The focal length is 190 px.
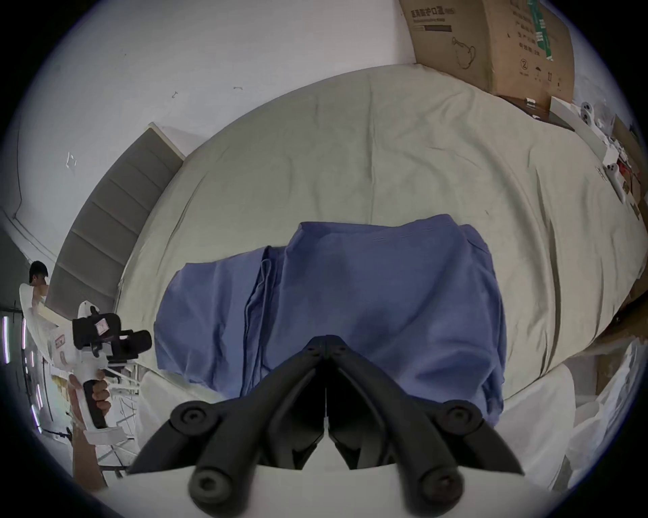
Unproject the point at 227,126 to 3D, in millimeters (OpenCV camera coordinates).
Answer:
(-545, -750, 824)

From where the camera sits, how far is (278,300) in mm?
174

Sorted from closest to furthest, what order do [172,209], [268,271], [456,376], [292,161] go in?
1. [456,376]
2. [268,271]
3. [292,161]
4. [172,209]

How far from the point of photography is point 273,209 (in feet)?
0.90

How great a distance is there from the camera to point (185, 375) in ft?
0.55

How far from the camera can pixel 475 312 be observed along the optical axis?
12.1 cm

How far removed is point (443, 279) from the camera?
143mm

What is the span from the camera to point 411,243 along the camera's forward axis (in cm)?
15.9

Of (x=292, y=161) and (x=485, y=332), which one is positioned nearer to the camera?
(x=485, y=332)

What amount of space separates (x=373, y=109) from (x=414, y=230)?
1.144 feet

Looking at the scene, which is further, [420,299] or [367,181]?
[367,181]

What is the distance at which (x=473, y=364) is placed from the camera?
105 mm

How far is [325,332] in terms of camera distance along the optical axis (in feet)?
0.50

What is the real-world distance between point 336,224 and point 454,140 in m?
0.24

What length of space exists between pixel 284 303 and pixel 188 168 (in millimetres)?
938

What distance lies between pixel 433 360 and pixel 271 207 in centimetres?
27.7

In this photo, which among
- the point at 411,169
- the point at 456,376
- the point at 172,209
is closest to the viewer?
the point at 456,376

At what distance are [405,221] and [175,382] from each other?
40.2 centimetres

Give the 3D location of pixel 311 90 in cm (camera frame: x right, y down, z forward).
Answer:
(-5.3, -70.7, 59.7)

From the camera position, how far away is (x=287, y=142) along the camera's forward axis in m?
0.38

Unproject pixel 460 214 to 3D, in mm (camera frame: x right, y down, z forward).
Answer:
(147, -48, 169)

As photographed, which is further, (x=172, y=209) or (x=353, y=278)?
(x=172, y=209)

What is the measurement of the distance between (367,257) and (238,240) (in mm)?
202
